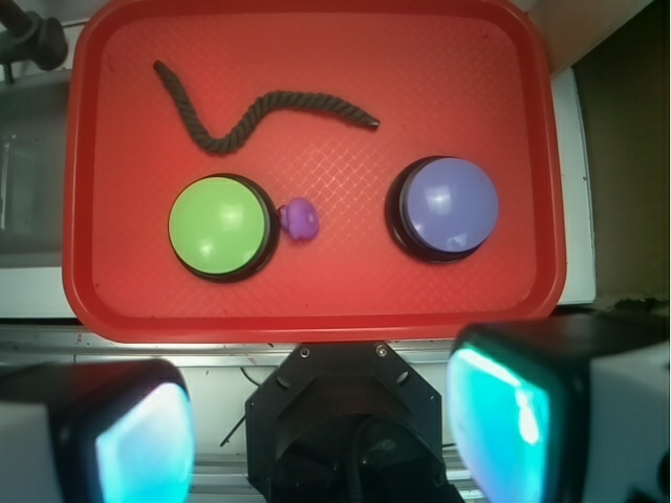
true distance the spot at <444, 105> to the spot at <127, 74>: 286 millimetres
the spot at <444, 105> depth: 301 millimetres
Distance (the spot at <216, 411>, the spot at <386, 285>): 184 millimetres
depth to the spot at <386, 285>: 295 millimetres
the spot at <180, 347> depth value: 299 millimetres
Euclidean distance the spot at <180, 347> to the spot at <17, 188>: 220 millimetres
